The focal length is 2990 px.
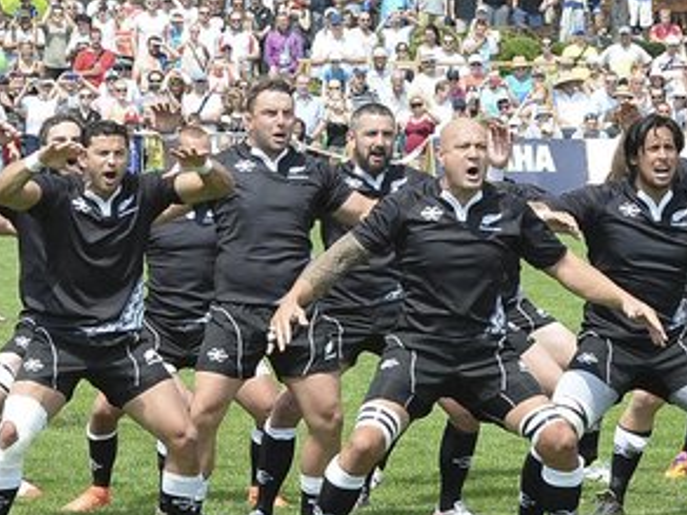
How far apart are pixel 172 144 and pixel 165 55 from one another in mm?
29673

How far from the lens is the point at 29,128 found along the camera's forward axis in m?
41.3

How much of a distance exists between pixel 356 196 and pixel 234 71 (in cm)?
2897

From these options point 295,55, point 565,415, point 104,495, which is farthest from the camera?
point 295,55

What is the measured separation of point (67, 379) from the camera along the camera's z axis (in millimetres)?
13997

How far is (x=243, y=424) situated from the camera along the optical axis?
784 inches

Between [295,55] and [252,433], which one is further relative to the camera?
[295,55]

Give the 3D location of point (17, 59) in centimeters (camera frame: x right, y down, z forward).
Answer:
(-494, -300, 4515)

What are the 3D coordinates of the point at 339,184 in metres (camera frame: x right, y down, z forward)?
(-0.02, -0.37, 15.03)

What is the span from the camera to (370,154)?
49.6ft

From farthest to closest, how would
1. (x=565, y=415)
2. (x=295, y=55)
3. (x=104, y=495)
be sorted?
(x=295, y=55)
(x=104, y=495)
(x=565, y=415)

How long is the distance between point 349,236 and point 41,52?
108 ft

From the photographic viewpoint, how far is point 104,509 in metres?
16.1

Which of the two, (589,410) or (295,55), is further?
(295,55)

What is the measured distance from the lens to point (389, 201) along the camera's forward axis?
13.6 m

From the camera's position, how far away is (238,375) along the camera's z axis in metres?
14.5

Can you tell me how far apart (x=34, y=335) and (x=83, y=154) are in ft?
2.95

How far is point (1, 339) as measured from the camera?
24984 millimetres

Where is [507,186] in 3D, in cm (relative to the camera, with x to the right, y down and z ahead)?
(77, -33, 1405)

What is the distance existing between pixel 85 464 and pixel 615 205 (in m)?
4.96

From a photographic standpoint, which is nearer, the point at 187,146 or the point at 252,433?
the point at 187,146

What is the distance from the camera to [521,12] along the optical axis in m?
54.2

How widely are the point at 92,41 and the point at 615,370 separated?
32.2m
